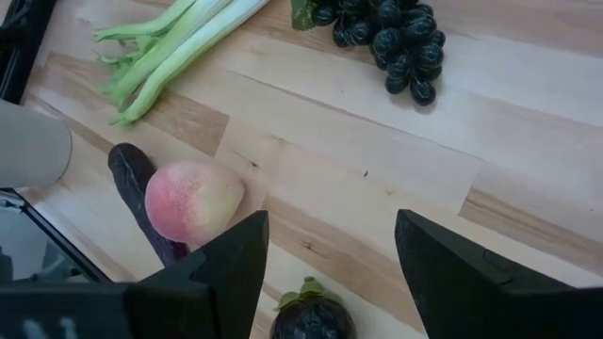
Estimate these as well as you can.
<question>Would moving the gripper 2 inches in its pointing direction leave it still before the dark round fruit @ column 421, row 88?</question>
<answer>yes</answer>
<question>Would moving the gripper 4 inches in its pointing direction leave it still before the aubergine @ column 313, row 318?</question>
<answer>no</answer>
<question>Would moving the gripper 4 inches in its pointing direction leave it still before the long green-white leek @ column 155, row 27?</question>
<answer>yes</answer>
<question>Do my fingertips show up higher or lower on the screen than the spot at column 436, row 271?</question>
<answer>higher</answer>
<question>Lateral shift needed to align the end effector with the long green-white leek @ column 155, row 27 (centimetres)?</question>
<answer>left: 17.6 centimetres</answer>
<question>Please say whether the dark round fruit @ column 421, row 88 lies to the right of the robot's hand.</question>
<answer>yes</answer>
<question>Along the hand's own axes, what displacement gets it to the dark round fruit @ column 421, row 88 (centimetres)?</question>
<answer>right: 7.4 centimetres, up: 3.2 centimetres, forward: 13.6 centimetres</answer>
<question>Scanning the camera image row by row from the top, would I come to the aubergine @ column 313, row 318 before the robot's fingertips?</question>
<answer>no</answer>
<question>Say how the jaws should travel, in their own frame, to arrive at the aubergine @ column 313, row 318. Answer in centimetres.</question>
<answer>left: 0.6 centimetres, down: 11.5 centimetres, forward: 6.5 centimetres</answer>
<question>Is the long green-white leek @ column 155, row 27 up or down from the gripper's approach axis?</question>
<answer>up</answer>
